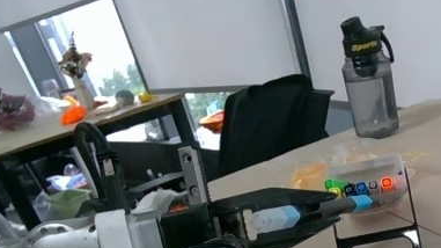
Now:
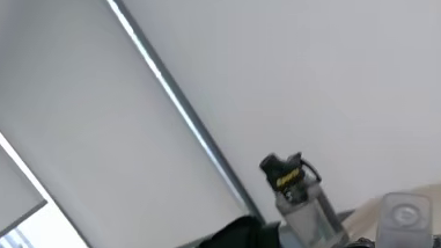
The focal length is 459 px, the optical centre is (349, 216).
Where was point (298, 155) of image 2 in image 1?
[380, 28]
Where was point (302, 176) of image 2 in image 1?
[378, 50]
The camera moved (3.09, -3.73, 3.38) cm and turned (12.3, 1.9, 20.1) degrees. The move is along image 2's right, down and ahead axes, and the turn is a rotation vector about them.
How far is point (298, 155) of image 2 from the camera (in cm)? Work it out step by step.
Match in image 1: (380, 28)
Lens distortion: small
With the camera's turn undone = (380, 28) rotated by (-12.3, -1.9, -20.1) degrees = (318, 137)
Parallax in x = 318 - 298 = 20 px
Pixels from centre = 318 - 349 = -31 px
Depth = (focal length × move right - pixels from centre × move ahead) / parallax = (459 × 3.09 - (-31) × 3.38) / 20 = (1418.31 - (-104.78)) / 20 = 1523.09 / 20 = 76.2 cm
